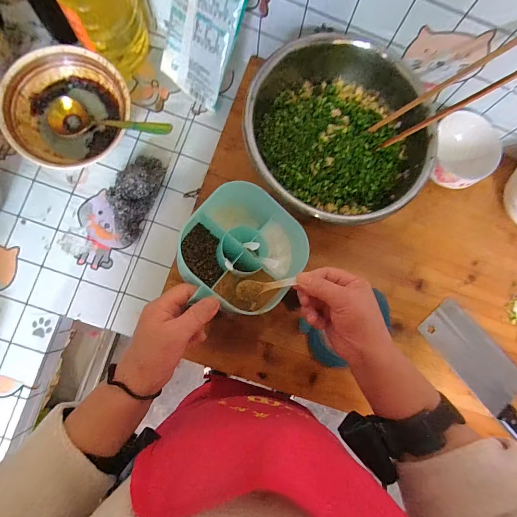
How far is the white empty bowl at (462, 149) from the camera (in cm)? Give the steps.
Edge pixels: (463, 109), (463, 189)
True size across the view ≈ 12.4 cm
Size in the image = 189 − 109 = 80 px
Focal length ≈ 300 px
Distance = focal length × true size ÷ size in the image = 300 × 12.4 ÷ 80 = 46.5 cm
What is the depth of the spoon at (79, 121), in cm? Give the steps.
Edge pixels: (51, 102), (169, 133)
True size across the view ≈ 17.5 cm
Size in the image = √((169 − 51)² + (133 − 102)²) = 122 px
Distance = focal length × true size ÷ size in the image = 300 × 17.5 ÷ 122 = 43.0 cm
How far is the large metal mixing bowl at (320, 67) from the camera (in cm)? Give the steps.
Edge pixels: (243, 129), (436, 129)
True size across the view ≈ 28.0 cm
Size in the image = 436 − 243 = 193 px
Distance = focal length × true size ÷ size in the image = 300 × 28.0 ÷ 193 = 43.5 cm
